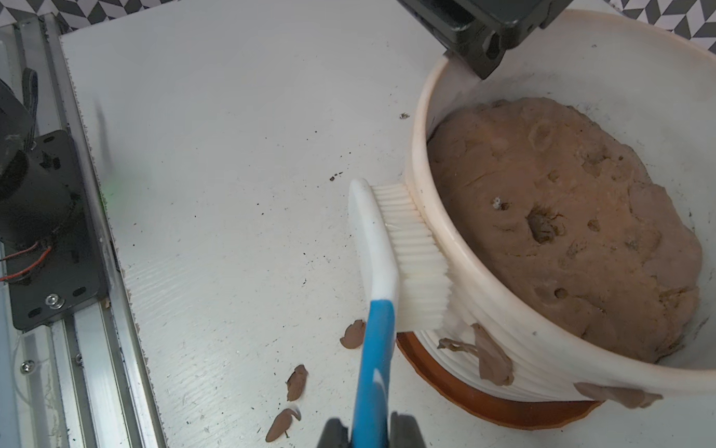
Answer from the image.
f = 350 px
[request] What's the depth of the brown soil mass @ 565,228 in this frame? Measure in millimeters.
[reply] approx. 210 millimeters
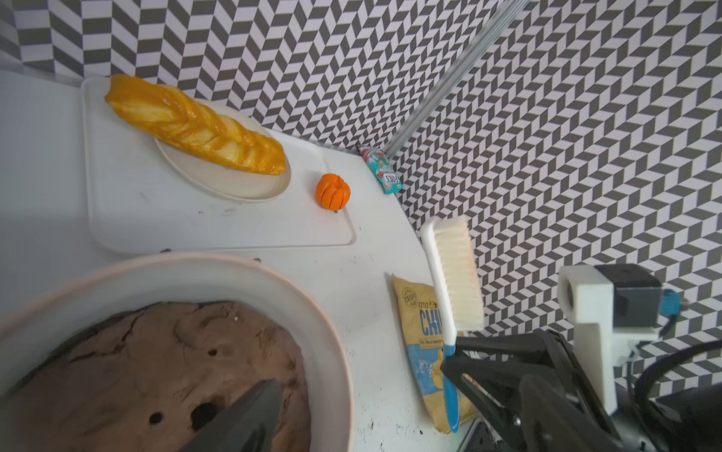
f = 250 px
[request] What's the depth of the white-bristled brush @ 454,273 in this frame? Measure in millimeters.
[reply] approx. 203 millimeters
